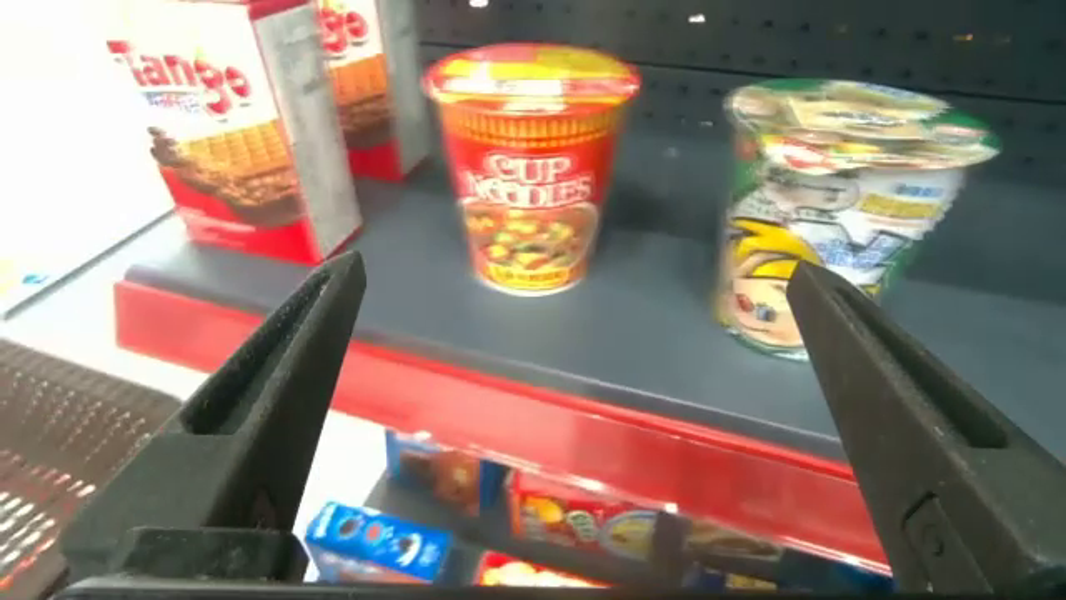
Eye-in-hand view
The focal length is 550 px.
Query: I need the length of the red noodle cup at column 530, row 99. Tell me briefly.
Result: Around 11.8 centimetres, longest side.
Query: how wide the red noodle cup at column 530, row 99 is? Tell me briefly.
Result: About 7.6 centimetres, judging by the image.
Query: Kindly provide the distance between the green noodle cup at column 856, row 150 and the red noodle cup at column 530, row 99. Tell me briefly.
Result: Around 12.1 centimetres, point to point.
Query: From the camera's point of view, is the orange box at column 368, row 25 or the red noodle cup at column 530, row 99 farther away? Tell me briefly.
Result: Probably the orange box.
